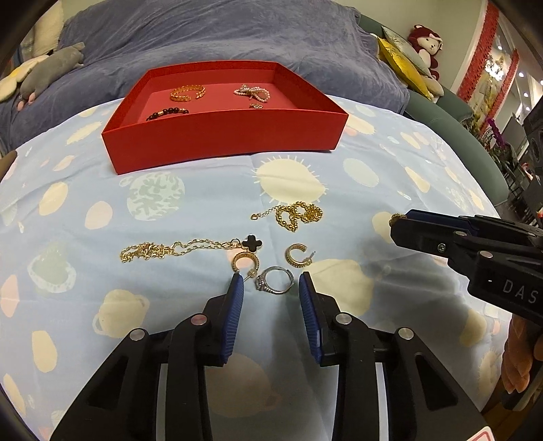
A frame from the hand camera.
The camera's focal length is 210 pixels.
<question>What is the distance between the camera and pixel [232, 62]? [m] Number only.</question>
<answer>0.285</answer>
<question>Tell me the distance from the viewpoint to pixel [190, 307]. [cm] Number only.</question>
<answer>11.2</answer>
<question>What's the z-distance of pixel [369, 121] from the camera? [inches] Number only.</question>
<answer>13.0</answer>
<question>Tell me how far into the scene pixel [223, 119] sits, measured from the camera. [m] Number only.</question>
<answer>0.157</answer>
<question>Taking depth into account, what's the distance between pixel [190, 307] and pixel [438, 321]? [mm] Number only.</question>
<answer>199</answer>
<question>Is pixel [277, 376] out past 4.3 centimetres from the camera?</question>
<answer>Yes.</answer>
